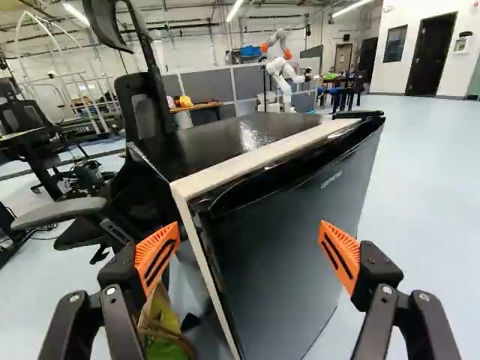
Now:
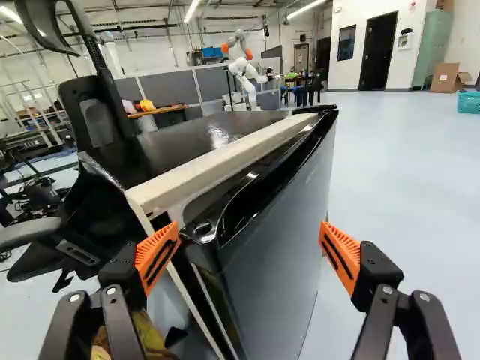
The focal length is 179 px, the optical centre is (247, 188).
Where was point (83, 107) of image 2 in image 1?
[134, 101]
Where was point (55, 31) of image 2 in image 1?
[114, 29]
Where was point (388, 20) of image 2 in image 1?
[445, 21]
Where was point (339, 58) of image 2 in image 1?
[385, 60]
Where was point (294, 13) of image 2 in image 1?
[339, 12]
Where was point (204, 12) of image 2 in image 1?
[247, 11]
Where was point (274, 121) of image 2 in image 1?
[312, 124]
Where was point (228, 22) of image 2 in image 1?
[270, 21]
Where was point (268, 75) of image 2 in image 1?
[306, 75]
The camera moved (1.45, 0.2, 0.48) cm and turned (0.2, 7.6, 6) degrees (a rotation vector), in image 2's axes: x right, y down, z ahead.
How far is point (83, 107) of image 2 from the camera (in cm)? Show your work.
Same point in image 1: (134, 101)
Lens distortion: small
With the camera's turn undone = (134, 101) rotated by (-0.2, -7.6, -6) degrees = (88, 108)
Parallax in x = 88 - 83 = 5 px, too small to triangulate
Depth ~ 50.3 cm
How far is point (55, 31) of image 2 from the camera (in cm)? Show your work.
Same point in image 1: (114, 29)
Lens distortion: too large to triangulate
Depth ~ 49.5 cm
